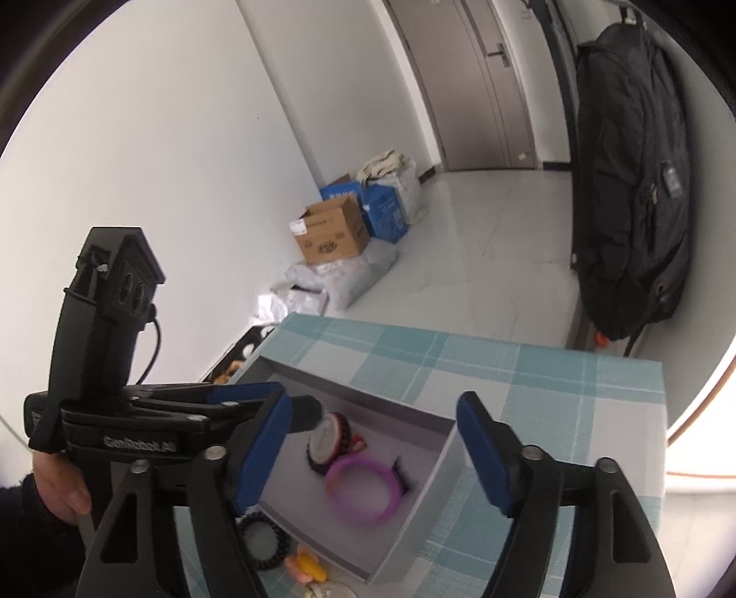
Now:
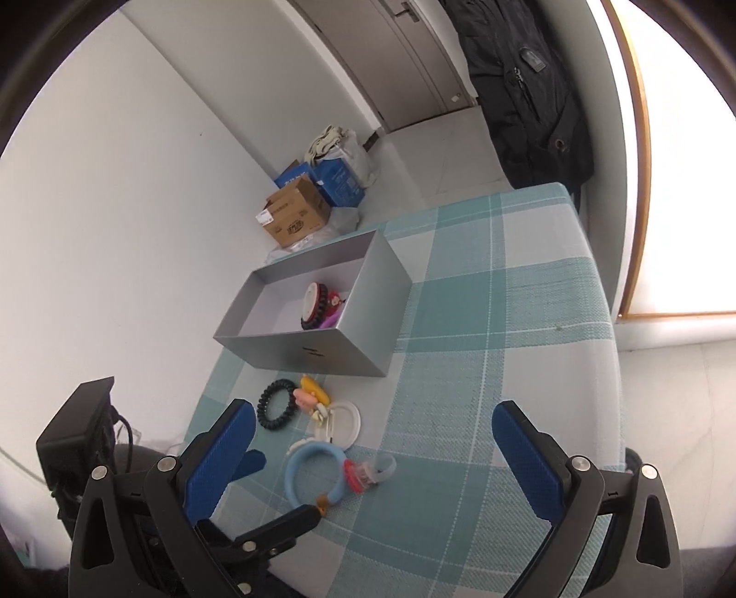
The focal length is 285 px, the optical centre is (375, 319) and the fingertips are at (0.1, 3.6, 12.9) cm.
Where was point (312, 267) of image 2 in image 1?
[338, 393]
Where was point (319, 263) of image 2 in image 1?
[349, 396]
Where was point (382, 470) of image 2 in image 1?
out of view
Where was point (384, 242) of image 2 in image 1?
[458, 440]
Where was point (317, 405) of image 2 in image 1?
[311, 585]
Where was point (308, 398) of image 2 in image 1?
[303, 578]
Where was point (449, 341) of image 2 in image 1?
[488, 567]
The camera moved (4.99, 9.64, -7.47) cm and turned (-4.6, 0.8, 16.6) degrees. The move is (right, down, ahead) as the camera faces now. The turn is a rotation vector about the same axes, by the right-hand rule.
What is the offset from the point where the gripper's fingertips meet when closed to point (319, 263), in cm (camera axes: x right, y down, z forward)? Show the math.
In image 1: (349, 396)
Lens distortion: small
With the camera's turn undone = (349, 396) rotated by (4.6, -0.8, -16.6) degrees = (365, 377)
Parallax in y = 377 - 263 = 114 px
Pixels from centre = 377 - 319 = 58 px
Depth = (focal length * move down - pixels from centre * move ahead) / parallax = (285 * 9.64 - 58 * (-7.47)) / 114 = (2747.4 - (-433.26)) / 114 = 3180.66 / 114 = 27.9 cm
Right of the camera: about -5.6 cm
Down from the camera: about -5.6 cm
Offset = (right, down, depth) - fingertips = (-5.6, -5.6, 27.9) - (0.1, 3.6, 12.9) = (-5.7, -9.2, 15.0) cm
Would the fingertips close on that exact spot? no
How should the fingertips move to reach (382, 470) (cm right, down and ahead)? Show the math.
In image 1: out of view, so can't triangulate
Depth by eye: about 16.0 cm
Right of the camera: about 0.4 cm
Down from the camera: about 9.4 cm
Offset = (right, down, depth) - fingertips = (0.4, 9.4, 16.0) - (0.1, 3.6, 12.9) = (0.3, 5.8, 3.1) cm
Would the fingertips close on that exact spot? no
